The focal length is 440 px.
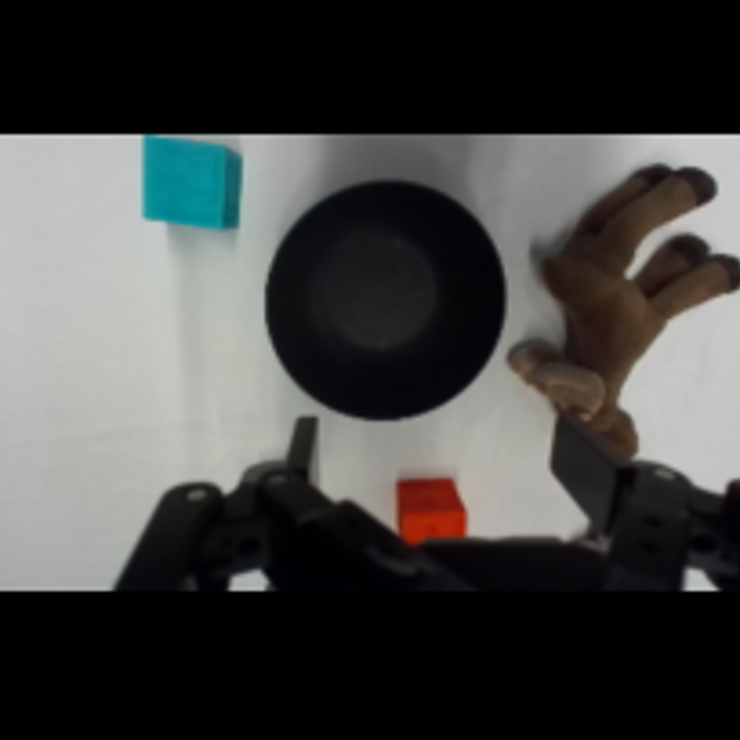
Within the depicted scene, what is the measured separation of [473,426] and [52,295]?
1.298 ft

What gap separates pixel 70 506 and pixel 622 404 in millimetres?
550

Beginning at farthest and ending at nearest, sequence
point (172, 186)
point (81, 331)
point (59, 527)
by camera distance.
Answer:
point (59, 527) → point (81, 331) → point (172, 186)

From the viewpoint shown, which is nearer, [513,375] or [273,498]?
[273,498]

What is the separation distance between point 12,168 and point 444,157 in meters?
0.346

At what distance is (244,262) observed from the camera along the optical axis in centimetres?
37.2

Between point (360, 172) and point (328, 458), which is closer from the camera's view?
point (360, 172)

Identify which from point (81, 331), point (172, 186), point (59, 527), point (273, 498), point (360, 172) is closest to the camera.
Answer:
point (273, 498)

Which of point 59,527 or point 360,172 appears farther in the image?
point 59,527

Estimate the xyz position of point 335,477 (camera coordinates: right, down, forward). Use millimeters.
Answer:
(-34, 106, 434)

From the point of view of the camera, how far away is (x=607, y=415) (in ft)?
1.215

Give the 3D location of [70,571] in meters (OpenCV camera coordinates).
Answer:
(-0.316, 0.213, 0.457)

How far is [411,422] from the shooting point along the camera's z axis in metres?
0.419

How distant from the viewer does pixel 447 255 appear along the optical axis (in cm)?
36.2

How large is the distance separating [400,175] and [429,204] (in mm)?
51

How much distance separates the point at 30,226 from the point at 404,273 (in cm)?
31.4

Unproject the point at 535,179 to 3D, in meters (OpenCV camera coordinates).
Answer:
(0.135, -0.156, 0.361)

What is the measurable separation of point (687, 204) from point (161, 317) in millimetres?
428

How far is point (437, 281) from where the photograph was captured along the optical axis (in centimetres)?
37.9

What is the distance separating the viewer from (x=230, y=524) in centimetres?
9.8

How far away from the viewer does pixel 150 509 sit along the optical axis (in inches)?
17.28

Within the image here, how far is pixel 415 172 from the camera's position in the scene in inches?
14.02

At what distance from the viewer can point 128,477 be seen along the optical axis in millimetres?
427
